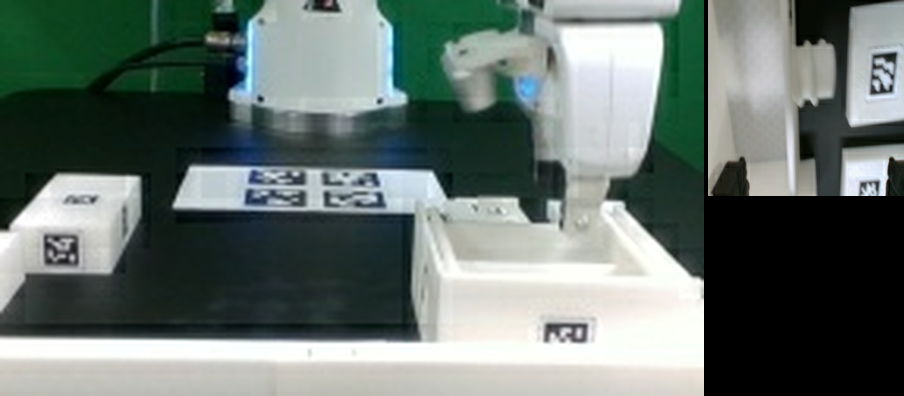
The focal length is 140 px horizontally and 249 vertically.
| depth separation the ridged white stub at (815, 74) to the point at (865, 84) (centimetres) | 3.1 |
| the point at (730, 27) depth value (centimetres) | 10.9 |
| nearest to cam (the point at (829, 70)|the point at (727, 64)) | point at (829, 70) |
